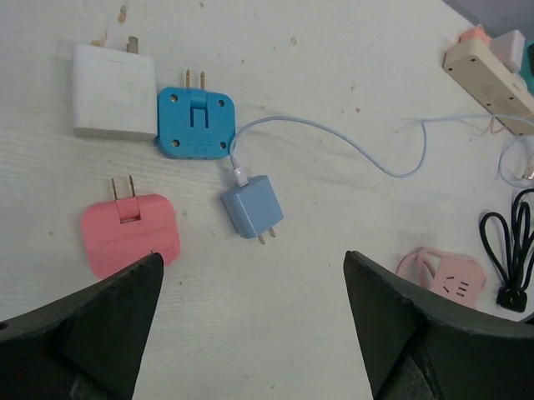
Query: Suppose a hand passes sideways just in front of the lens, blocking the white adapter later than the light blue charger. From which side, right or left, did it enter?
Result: right
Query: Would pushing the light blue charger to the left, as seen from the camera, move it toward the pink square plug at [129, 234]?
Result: yes
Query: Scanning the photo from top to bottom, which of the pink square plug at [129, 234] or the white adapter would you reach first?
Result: the white adapter
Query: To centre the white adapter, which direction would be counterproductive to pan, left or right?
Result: right
